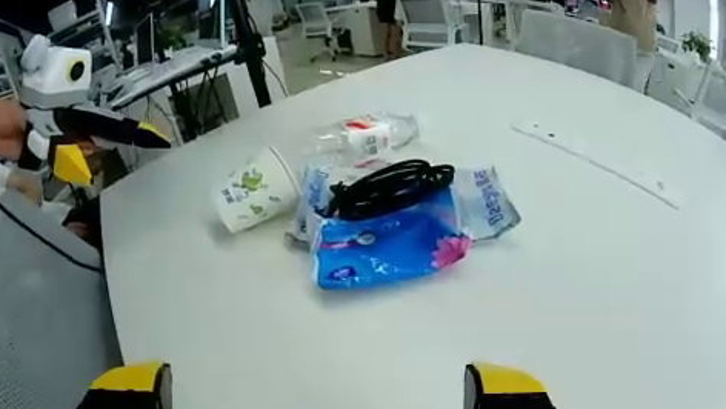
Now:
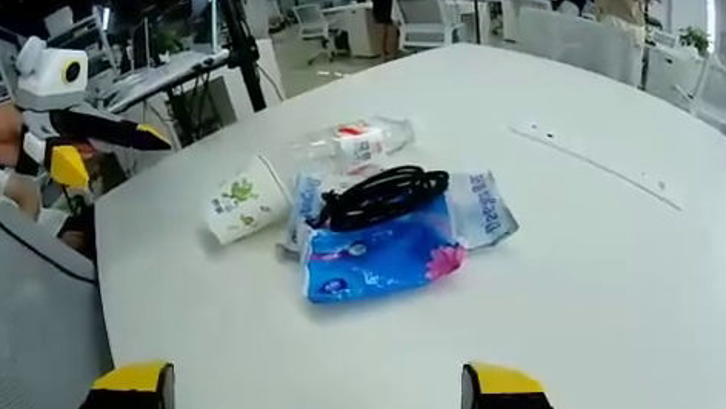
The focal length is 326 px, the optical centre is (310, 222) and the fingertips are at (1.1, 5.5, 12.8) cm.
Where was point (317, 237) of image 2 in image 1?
[327, 226]
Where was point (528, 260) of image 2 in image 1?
[530, 253]
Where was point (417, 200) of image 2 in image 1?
[424, 192]
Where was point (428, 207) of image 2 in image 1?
[433, 199]
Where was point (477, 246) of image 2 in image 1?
[481, 238]
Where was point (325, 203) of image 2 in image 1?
[333, 195]
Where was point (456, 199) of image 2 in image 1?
[461, 192]
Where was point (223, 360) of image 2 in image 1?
[231, 346]
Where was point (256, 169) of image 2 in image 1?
[266, 160]
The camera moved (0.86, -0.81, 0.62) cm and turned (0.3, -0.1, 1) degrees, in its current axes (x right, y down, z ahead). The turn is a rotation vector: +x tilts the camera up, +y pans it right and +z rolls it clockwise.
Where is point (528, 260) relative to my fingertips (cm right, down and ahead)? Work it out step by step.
In image 1: (530, 253)
Lens distortion: too large to triangulate
Depth ≈ 23.4 cm
Right of the camera ≈ 18.8 cm
Down from the camera ≈ 3.3 cm
From the fingertips = (right, down, depth) − fingertips = (18.8, 3.3, 23.4) − (1.1, 5.5, 12.8) = (17.7, -2.2, 10.6) cm
Between the fingers? no
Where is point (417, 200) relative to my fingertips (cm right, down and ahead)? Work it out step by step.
In image 1: (424, 192)
Lens distortion: small
Without the rotation = (424, 192) rotated by (-0.3, 0.1, -1) degrees = (424, 192)
Parallax in y = 192 − 200 = -8 px, too small to triangulate
Depth ≈ 24.9 cm
Right of the camera ≈ 8.5 cm
Down from the camera ≈ -1.7 cm
From the fingertips = (right, down, depth) − fingertips = (8.5, -1.7, 24.9) − (1.1, 5.5, 12.8) = (7.4, -7.2, 12.1) cm
Between the fingers? no
